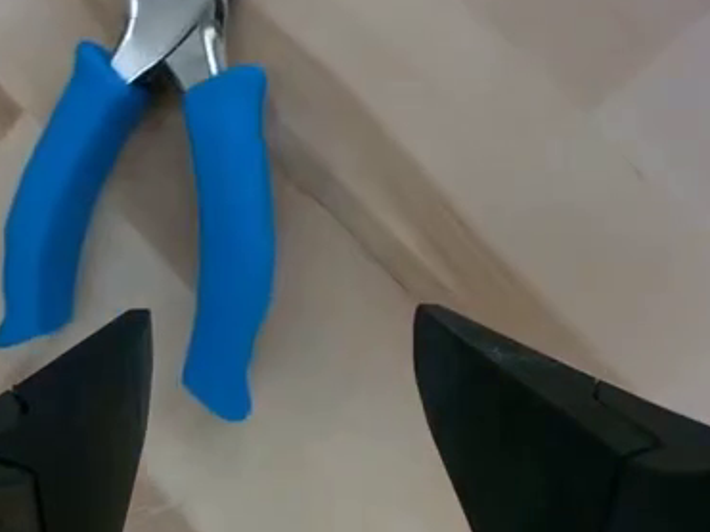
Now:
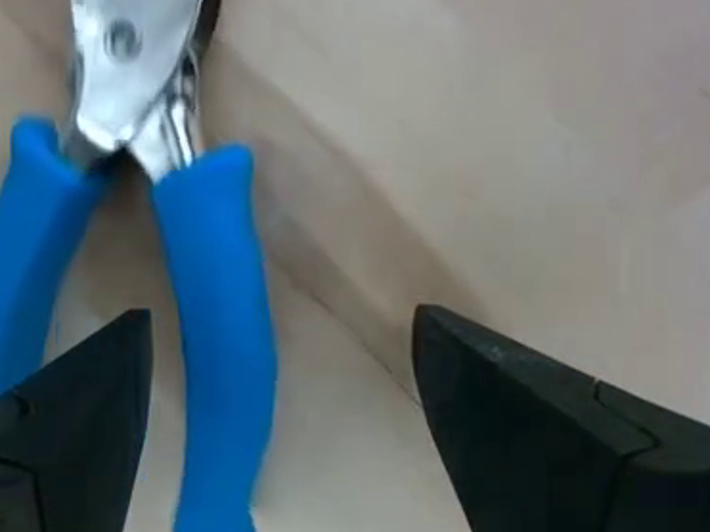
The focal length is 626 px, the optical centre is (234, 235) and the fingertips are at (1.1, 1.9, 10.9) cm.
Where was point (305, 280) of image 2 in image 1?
[305, 182]
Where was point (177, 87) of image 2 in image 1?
[210, 15]
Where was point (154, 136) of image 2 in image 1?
[188, 53]
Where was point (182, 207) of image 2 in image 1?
[207, 112]
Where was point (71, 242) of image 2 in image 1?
[113, 148]
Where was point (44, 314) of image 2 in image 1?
[84, 215]
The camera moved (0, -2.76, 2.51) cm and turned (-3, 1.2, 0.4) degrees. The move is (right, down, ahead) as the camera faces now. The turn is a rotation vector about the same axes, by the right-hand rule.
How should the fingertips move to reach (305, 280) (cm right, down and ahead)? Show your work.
In image 1: (305, 182)
Lens distortion: small
With the camera's turn undone = (305, 182) rotated by (3, -1.2, -0.4) degrees = (292, 149)
Disparity in y = 149 - 280 = -131 px
Pixels from centre = 149 - 235 = -86 px
Depth = (focal length * move down - pixels from centre * move ahead) / disparity = (626 * (-2.76) - (-86) * 2.51) / (-131) = (-1727.76 - (-215.86)) / (-131) = -1511.9 / (-131) = 11.5 cm
Right of the camera = (x - centre x) * depth / focal length = (305 - 234) * 11.5 / 626 = 1.3 cm
Down from the camera = (y - centre y) * depth / focal length = (280 - 235) * 11.5 / 626 = 0.8 cm
Offset = (right, down, depth) - fingertips = (1.3, 0.8, 11.5) - (1.1, 1.9, 10.9) = (0.2, -1.1, 0.6) cm
Between the fingers? maybe
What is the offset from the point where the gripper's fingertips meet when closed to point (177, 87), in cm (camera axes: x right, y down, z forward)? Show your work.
In image 1: (210, 15)
Lens distortion: small
With the camera's turn undone = (210, 15) rotated by (3, -1.2, -0.4) degrees = (195, -23)
Disparity in y = -23 - 87 = -110 px
Pixels from centre = -23 - 235 = -258 px
Depth = (focal length * move down - pixels from centre * move ahead) / disparity = (626 * (-2.76) - (-258) * 2.51) / (-110) = (-1727.76 - (-647.58)) / (-110) = -1080.18 / (-110) = 9.8 cm
Right of the camera = (x - centre x) * depth / focal length = (177 - 234) * 9.8 / 626 = -0.9 cm
Down from the camera = (y - centre y) * depth / focal length = (87 - 235) * 9.8 / 626 = -2.3 cm
Offset = (right, down, depth) - fingertips = (-0.9, -2.3, 9.8) - (1.1, 1.9, 10.9) = (-2.0, -4.2, -1.1) cm
Between the fingers? no
